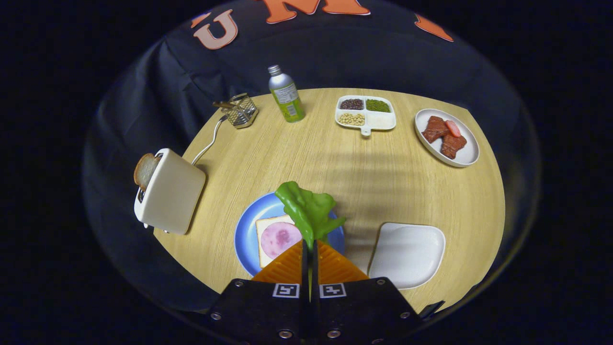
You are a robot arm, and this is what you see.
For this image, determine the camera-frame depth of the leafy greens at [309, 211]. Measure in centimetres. 16.0 cm
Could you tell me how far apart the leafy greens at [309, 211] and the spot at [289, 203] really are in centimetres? 2.3 cm
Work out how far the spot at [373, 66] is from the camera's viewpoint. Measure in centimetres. 39.6 cm
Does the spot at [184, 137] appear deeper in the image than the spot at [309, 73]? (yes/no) yes
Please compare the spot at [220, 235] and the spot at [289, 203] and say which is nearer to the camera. the spot at [289, 203]
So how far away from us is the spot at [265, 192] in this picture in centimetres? 33.9 cm
